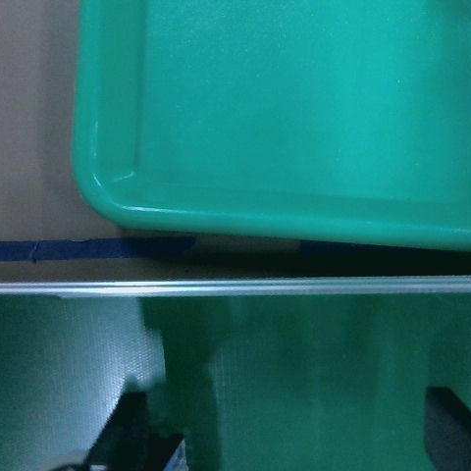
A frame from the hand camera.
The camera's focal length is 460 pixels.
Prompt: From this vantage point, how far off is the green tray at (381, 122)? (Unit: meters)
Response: 0.216

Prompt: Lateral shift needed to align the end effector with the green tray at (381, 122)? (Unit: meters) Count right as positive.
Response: +0.050

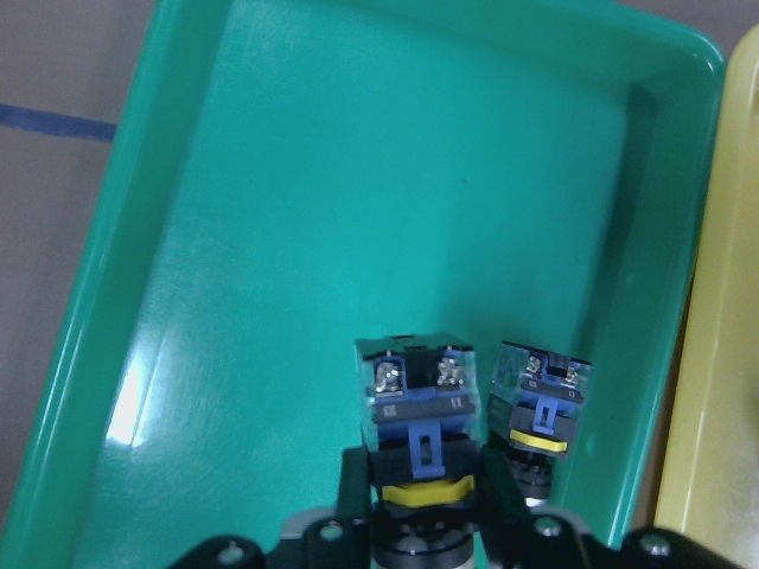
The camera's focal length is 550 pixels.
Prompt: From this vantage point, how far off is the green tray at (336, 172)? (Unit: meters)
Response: 0.256

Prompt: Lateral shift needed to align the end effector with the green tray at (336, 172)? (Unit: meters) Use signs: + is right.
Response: -0.033

